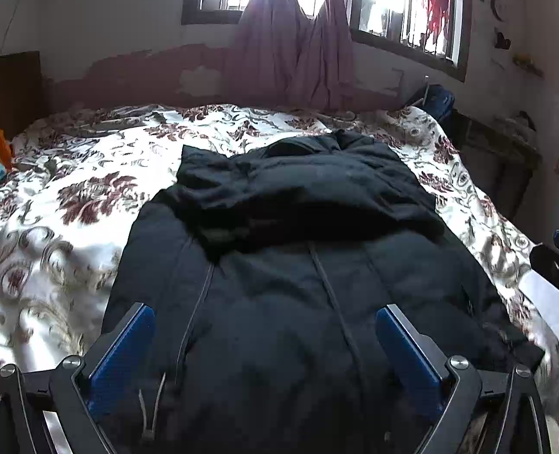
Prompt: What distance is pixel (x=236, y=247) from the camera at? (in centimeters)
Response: 32.1 cm

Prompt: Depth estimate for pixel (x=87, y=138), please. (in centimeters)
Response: 81.4 cm

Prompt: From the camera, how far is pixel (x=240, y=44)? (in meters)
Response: 1.125 m

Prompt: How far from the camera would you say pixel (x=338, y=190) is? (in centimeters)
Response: 34.3 cm

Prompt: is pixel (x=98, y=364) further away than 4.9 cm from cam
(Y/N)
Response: Y

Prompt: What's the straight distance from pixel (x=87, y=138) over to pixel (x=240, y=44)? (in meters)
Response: 0.865 m

